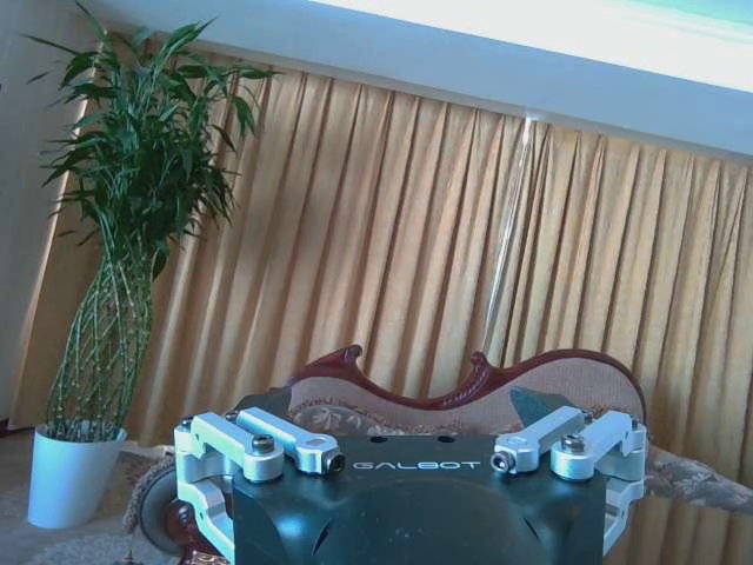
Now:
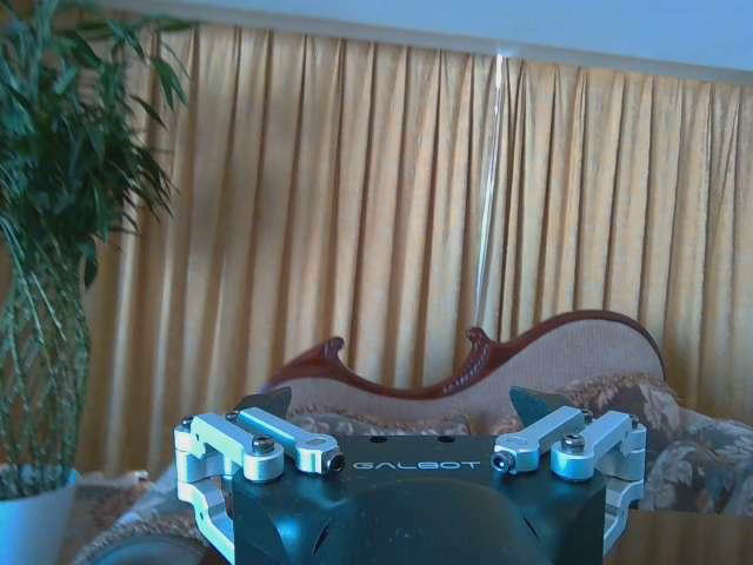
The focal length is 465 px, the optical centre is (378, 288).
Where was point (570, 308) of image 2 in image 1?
[568, 348]
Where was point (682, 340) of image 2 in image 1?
[674, 392]
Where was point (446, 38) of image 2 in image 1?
[482, 99]
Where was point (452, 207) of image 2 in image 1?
[472, 246]
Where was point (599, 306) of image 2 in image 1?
[596, 350]
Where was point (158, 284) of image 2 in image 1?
[208, 282]
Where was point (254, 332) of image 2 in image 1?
[284, 335]
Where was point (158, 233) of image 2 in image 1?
[214, 239]
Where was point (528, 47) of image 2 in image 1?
[553, 115]
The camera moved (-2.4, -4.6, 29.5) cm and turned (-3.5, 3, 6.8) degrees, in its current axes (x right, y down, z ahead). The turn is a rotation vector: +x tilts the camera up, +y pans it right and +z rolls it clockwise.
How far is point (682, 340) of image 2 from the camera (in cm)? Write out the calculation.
Same point in image 1: (674, 392)
Lens distortion: small
Corrected for the turn = (674, 392) rotated by (3.5, -3, -6.8) degrees = (646, 327)
Parallax in x = 646 − 682 = -36 px
Pixels from centre = 646 − 378 = 268 px
Depth = (focal length × move right − pixels from centre × move ahead) ÷ parallax = (465 × (-2.4) − 268 × 29.5) ÷ (-36) = (-1116 − 7906) ÷ (-36) = -9022 ÷ (-36) = 250.6 cm
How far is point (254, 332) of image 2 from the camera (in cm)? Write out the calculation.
Same point in image 1: (284, 335)
Lens distortion: small
Corrected for the turn = (284, 335) rotated by (3.5, -3, -6.8) degrees = (264, 319)
Parallax in y = 319 − 332 = -13 px
Pixels from centre = 319 − 288 = 31 px
Depth = (focal length × move down − pixels from centre × move ahead) ÷ parallax = (465 × (-4.6) − 31 × 29.5) ÷ (-13) = (-2139 − 914.5) ÷ (-13) = -3053.5 ÷ (-13) = 234.9 cm
